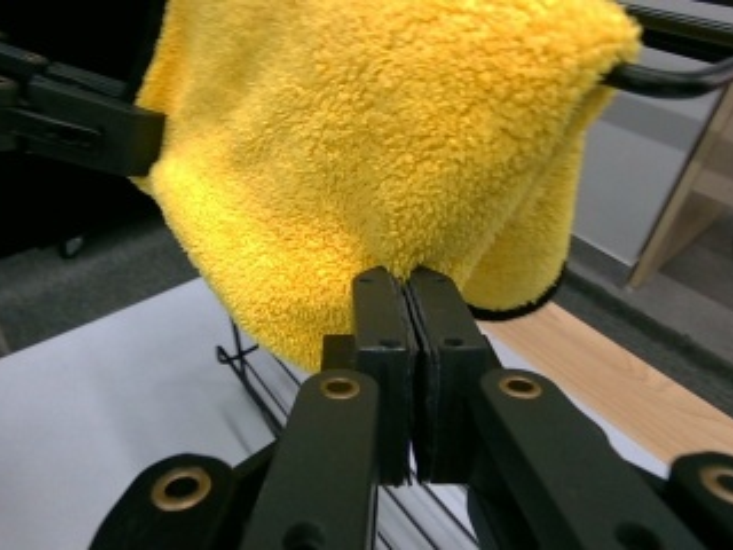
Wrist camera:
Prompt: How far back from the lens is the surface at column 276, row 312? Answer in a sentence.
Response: Its depth is about 13.9 cm.

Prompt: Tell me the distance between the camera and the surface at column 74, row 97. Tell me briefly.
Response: About 15.5 cm from the camera.

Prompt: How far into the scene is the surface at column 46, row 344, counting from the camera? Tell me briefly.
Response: Maybe 36.8 cm.

